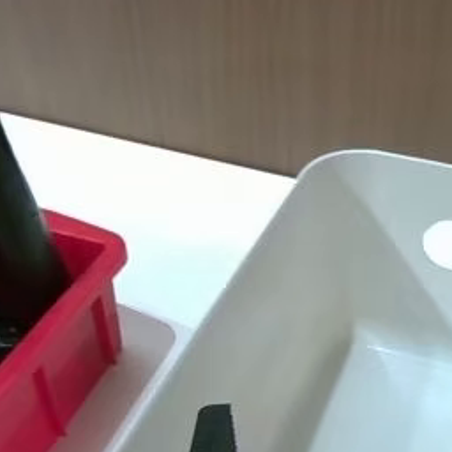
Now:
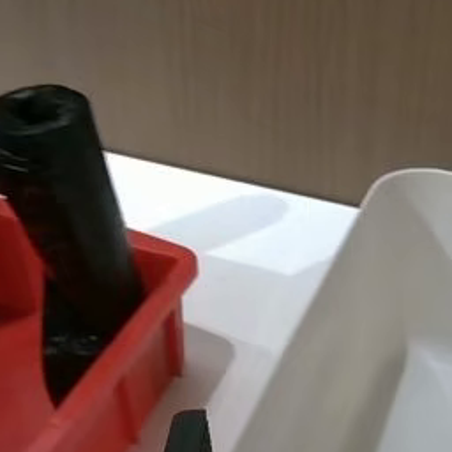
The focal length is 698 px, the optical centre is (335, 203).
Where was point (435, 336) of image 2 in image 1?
[380, 320]
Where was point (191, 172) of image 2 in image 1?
[146, 146]
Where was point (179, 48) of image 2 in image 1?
[125, 19]
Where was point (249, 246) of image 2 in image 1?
[200, 225]
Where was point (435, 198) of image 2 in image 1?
[372, 180]
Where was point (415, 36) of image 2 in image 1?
[366, 5]
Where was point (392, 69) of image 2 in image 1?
[344, 40]
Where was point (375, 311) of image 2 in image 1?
[313, 297]
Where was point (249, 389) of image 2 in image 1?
hidden
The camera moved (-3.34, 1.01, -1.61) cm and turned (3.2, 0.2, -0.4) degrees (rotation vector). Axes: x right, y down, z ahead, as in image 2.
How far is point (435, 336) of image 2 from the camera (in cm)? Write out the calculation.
In image 1: (380, 320)
Lens distortion: small
Corrected for the turn = (380, 320) rotated by (-3.2, -0.2, 0.4) degrees = (377, 361)
Shift in x = 377 - 435 = -58 px
Pixels from centre = 377 - 335 = 42 px
Depth = (focal length · move right - pixels from centre · move ahead) / shift = (698 · (-3.34) - 42 · (-1.61)) / (-58) = (-2331.32 - (-67.62)) / (-58) = -2263.7 / (-58) = 39.0 cm
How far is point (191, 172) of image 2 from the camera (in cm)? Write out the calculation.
In image 1: (146, 146)
Lens distortion: small
Corrected for the turn = (146, 146) rotated by (-3.2, -0.2, 0.4) degrees = (144, 184)
Shift in x = 144 - 191 = -47 px
Pixels from centre = 144 - 335 = -191 px
Depth = (focal length · move right - pixels from centre · move ahead) / shift = (698 · (-3.34) - (-191) · (-1.61)) / (-47) = (-2331.32 - 307.51) / (-47) = -2638.83 / (-47) = 56.1 cm
